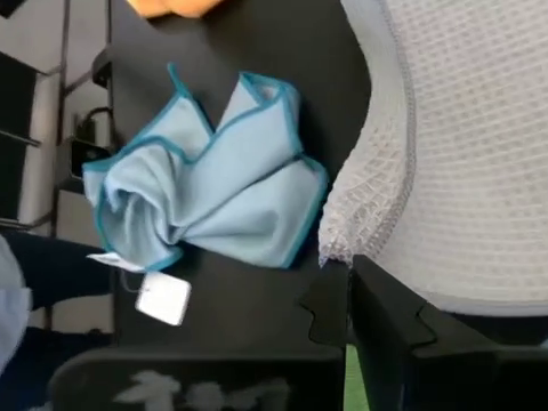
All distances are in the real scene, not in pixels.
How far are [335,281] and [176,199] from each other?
9.13 inches

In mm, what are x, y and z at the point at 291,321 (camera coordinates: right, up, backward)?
(3, -21, -66)

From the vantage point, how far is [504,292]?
15.2 cm

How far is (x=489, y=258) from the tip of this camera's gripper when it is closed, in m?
0.093

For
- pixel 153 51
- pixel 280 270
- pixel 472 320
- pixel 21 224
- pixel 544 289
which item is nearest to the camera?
pixel 544 289

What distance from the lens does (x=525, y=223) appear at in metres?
0.159

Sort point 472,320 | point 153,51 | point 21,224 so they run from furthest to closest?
point 21,224, point 153,51, point 472,320

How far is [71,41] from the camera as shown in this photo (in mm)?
2492

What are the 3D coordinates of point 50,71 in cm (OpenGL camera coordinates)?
(-144.2, 87.2, -254.3)

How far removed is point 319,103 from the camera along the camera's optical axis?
0.906 feet

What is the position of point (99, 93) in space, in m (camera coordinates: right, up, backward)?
(-0.957, 0.623, -2.144)

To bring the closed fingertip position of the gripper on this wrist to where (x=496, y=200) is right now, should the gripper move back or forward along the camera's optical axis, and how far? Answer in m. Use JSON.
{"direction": "forward", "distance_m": 0.060}

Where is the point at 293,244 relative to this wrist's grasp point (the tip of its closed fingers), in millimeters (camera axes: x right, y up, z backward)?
(-8, -7, -137)

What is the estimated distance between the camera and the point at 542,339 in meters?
0.168

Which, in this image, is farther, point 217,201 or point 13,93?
point 13,93

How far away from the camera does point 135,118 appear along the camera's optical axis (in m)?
0.400

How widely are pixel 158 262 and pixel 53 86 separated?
8.713 feet

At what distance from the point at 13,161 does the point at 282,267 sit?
99.40 inches

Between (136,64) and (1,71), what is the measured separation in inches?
98.38

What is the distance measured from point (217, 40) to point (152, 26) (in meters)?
0.111

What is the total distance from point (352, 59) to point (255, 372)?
270 mm

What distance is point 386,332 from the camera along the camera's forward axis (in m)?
0.066

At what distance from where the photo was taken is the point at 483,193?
0.171 metres

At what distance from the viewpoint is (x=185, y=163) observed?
1.050 ft

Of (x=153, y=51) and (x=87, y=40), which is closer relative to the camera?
(x=153, y=51)

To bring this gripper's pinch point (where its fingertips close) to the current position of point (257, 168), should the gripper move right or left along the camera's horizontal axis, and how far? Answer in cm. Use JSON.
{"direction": "left", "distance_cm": 3.2}

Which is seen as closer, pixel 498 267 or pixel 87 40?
pixel 498 267
